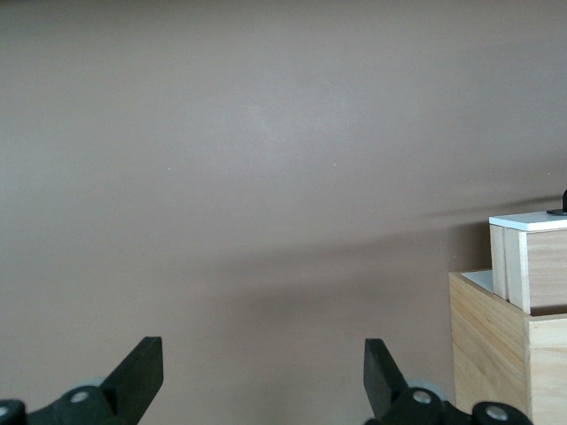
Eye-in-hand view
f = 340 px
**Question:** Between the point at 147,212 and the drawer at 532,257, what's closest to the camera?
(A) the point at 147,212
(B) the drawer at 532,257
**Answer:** (B) the drawer at 532,257

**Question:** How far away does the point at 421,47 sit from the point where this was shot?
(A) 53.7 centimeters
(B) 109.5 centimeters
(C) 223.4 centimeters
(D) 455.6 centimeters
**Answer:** (A) 53.7 centimeters

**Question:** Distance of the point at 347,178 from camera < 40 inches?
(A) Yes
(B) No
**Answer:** (A) Yes

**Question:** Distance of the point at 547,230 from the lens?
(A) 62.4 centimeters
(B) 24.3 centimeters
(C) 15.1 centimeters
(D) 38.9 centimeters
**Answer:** (D) 38.9 centimeters

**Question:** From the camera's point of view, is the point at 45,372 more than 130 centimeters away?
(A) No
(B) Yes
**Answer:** (A) No

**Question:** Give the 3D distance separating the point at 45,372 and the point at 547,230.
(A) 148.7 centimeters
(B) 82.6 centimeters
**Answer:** (B) 82.6 centimeters

